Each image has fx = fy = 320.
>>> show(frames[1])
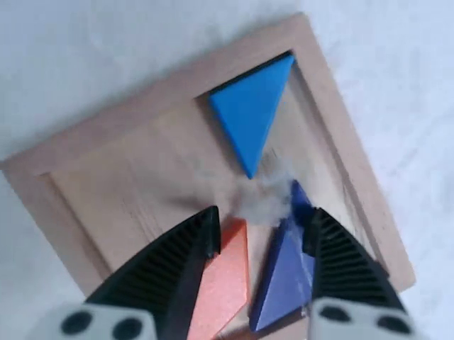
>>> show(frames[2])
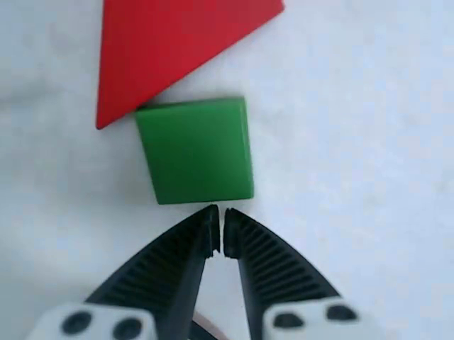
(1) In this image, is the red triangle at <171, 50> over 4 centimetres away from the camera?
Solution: yes
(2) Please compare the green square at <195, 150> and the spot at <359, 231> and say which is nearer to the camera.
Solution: the green square at <195, 150>
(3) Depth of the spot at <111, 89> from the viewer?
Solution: 10 centimetres
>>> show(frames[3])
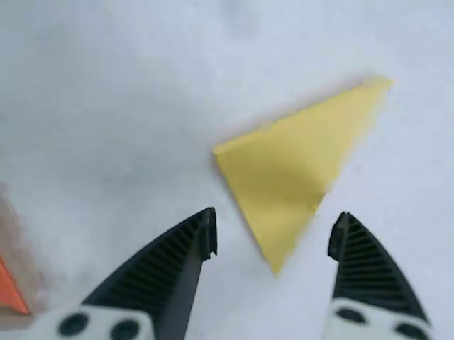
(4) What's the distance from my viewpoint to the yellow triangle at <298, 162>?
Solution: 13 centimetres
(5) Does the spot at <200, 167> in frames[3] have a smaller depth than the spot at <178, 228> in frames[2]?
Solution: no
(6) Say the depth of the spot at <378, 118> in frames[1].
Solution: 13 centimetres
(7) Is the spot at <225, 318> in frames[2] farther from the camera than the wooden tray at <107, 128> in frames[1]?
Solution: yes
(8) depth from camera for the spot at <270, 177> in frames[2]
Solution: 12 centimetres
